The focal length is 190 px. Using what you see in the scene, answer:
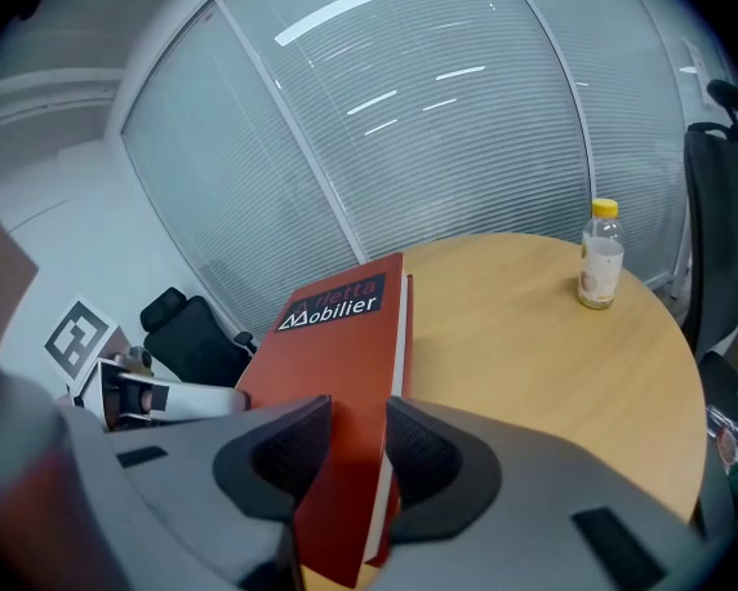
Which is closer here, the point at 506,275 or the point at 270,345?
the point at 270,345

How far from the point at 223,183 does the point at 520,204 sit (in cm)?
131.2

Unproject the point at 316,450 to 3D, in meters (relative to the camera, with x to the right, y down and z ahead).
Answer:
(-0.027, 0.083, 0.085)

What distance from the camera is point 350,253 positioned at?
0.861 metres

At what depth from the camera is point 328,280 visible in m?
0.216

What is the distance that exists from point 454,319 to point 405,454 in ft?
1.019

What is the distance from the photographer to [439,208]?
0.701 meters

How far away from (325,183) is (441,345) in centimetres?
71.3

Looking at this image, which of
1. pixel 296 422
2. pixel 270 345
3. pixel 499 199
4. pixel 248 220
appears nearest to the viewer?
pixel 296 422

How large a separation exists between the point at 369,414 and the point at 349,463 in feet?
0.105

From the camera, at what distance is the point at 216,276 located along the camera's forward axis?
3.355ft

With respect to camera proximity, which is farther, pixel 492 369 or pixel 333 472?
pixel 492 369

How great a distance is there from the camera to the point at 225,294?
1094mm

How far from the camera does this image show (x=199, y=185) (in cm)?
71.3

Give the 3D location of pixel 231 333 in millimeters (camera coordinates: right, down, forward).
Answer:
(-999, 280, 1208)

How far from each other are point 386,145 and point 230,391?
2.652 feet

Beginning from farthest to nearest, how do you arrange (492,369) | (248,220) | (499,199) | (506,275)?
(248,220), (499,199), (506,275), (492,369)

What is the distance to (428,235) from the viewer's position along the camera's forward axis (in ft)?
2.506

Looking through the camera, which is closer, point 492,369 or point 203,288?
point 492,369

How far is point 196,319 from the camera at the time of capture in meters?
1.002

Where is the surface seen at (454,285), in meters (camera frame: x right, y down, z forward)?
(0.200, -0.022, 0.434)

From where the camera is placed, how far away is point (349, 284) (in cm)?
18.6

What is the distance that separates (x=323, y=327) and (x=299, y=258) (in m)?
0.828
